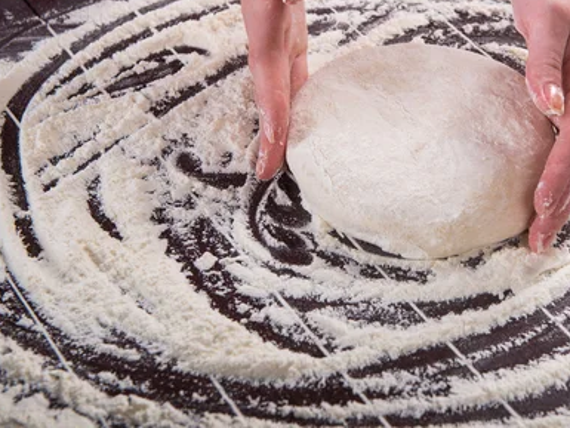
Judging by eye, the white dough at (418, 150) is 92.9 cm from the camera.
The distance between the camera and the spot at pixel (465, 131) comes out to 93.8 cm.
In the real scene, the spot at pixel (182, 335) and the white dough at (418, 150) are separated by 18.8 cm, point to point.
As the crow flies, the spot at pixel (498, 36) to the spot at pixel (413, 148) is 21.2 cm.
